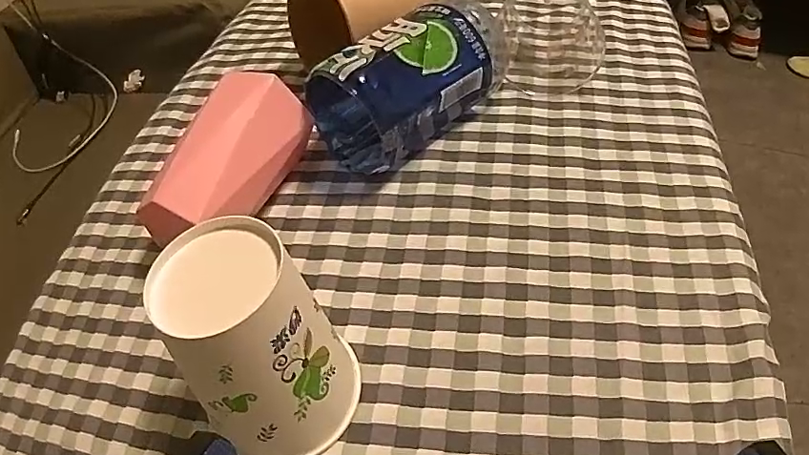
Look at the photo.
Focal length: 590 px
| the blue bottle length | 12.0 cm |
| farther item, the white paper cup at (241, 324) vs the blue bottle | the blue bottle |
